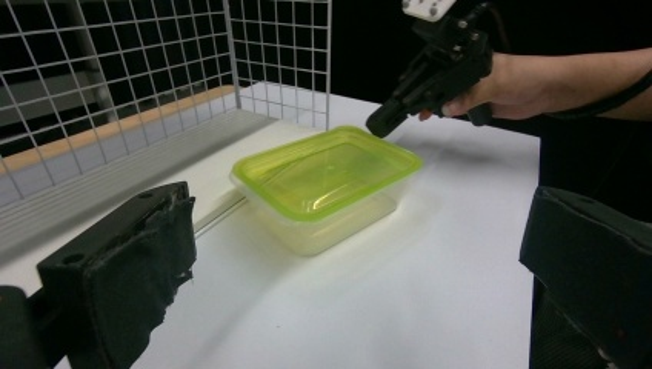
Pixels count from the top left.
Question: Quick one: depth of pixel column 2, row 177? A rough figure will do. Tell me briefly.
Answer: Roughly 334 millimetres.

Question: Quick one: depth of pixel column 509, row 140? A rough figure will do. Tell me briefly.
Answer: Roughly 472 millimetres.

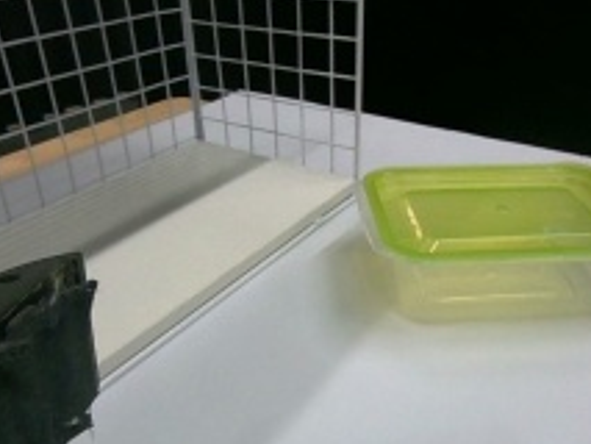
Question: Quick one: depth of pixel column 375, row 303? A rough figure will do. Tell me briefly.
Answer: Roughly 340 millimetres.

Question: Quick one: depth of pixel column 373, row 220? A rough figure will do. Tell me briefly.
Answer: Roughly 322 millimetres.

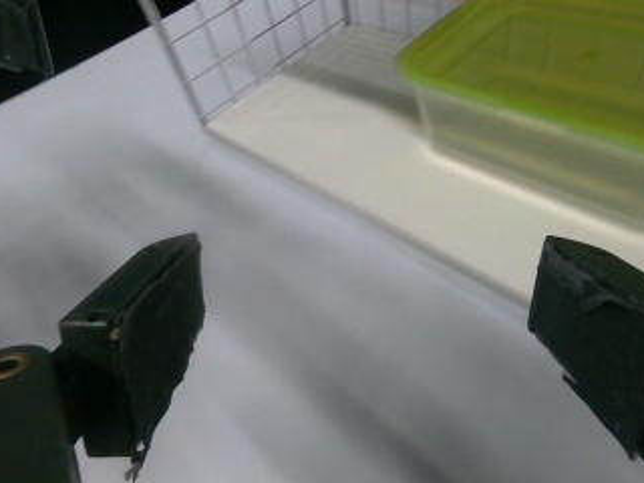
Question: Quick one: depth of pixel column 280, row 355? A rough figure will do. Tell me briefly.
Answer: Roughly 197 millimetres.

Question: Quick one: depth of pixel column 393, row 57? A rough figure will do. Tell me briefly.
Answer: Roughly 316 millimetres.

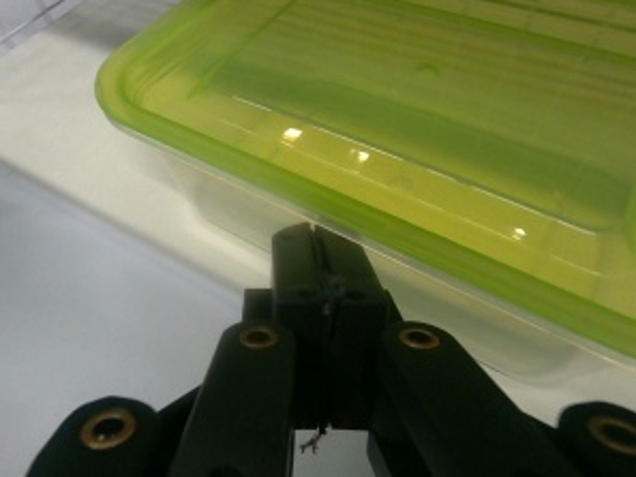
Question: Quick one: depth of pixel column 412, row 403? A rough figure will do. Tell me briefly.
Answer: Roughly 63 millimetres.

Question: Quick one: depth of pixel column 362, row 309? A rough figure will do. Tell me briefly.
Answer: Roughly 76 millimetres.

